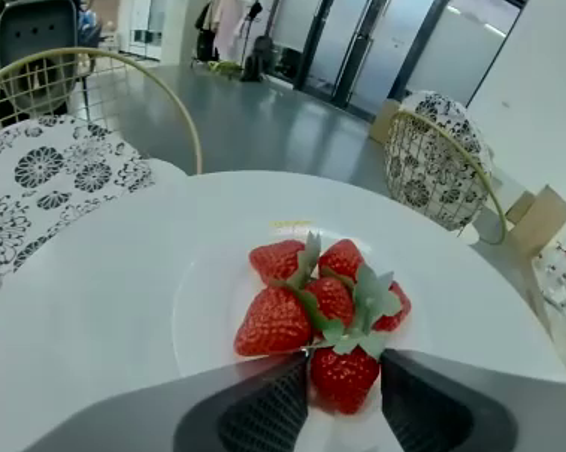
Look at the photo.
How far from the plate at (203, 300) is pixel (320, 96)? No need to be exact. That's roughly 4.01 metres.
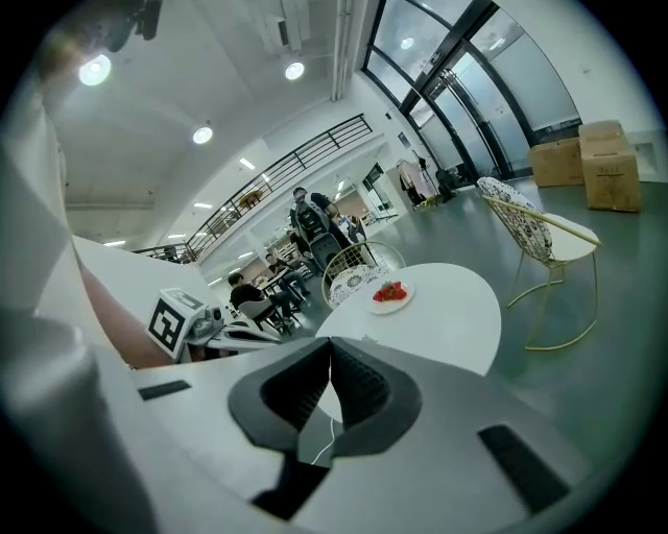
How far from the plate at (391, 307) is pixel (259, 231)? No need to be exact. That's roughly 5.25 metres.
